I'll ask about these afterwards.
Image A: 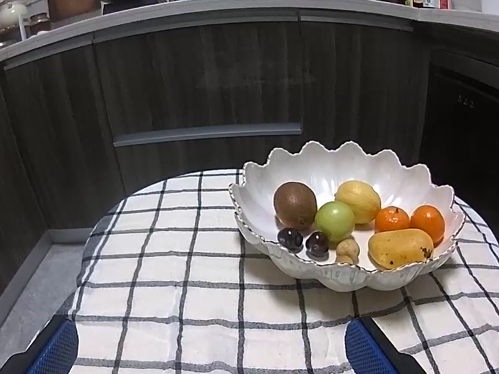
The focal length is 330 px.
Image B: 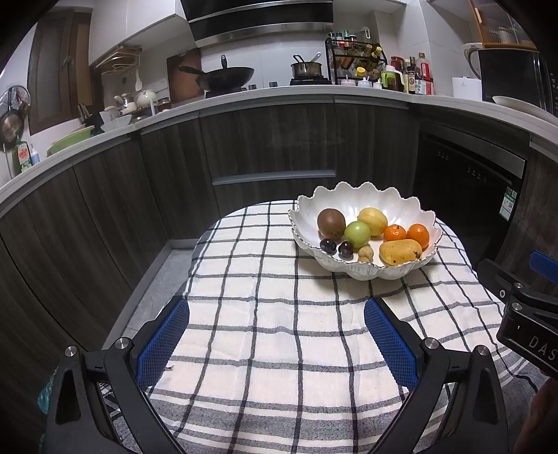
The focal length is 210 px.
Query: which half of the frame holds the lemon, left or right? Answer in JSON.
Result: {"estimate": "right"}
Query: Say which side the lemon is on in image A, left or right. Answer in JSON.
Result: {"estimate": "right"}
